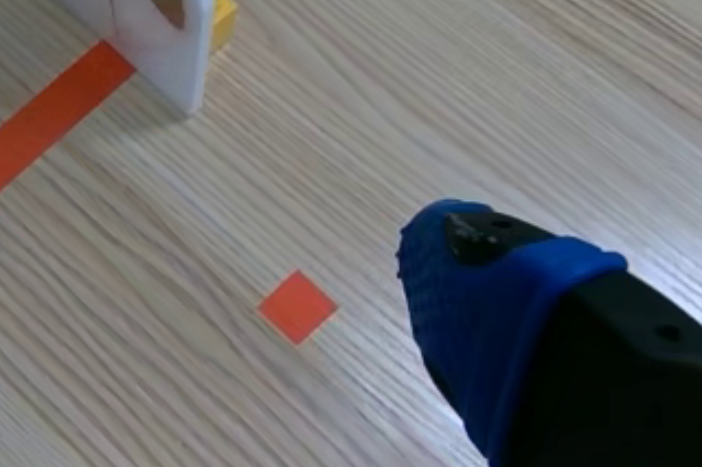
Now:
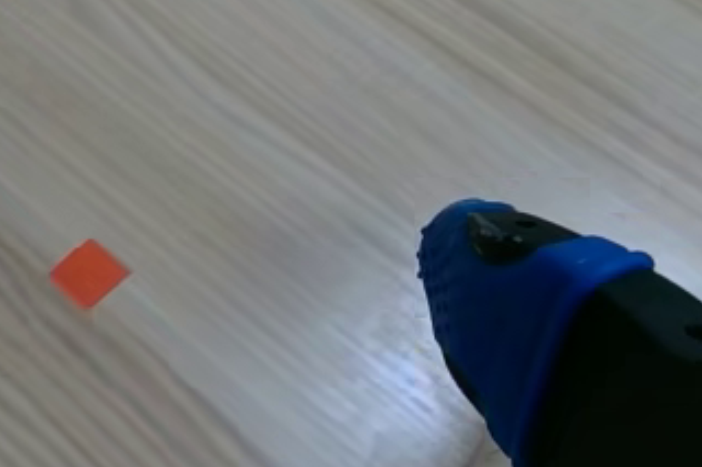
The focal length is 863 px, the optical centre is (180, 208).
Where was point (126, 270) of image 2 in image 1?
[332, 305]
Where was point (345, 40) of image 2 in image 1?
[540, 73]
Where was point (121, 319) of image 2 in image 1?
[329, 352]
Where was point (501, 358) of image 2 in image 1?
on the gripper
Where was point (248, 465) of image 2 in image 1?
out of view
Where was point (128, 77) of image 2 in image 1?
[326, 110]
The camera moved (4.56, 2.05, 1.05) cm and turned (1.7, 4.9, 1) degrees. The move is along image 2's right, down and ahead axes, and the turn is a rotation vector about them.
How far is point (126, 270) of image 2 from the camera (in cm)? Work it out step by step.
Match in image 1: (332, 305)
Lens distortion: small
Corrected for the turn = (332, 305) rotated by (-1.7, -4.9, -1) degrees = (259, 328)
Parallax in x = 259 − 126 = 133 px
Pixels from centre = 259 − 180 = 79 px
Depth = (focal length × move right − pixels from centre × move ahead) ÷ parallax = (863 × 4.56 − 79 × 1.05) ÷ 133 = (3935.28 − 82.95) ÷ 133 = 3852.33 ÷ 133 = 29.0 cm
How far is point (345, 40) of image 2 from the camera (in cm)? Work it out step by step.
Match in image 1: (540, 73)
Lens distortion: small
Corrected for the turn = (540, 73) rotated by (-1.7, -4.9, -1) degrees = (453, 97)
Parallax in x = 453 − 345 = 108 px
Pixels from centre = 453 − 180 = 273 px
Depth = (focal length × move right − pixels from centre × move ahead) ÷ parallax = (863 × 4.56 − 273 × 1.05) ÷ 108 = (3935.28 − 286.65) ÷ 108 = 3648.63 ÷ 108 = 33.8 cm
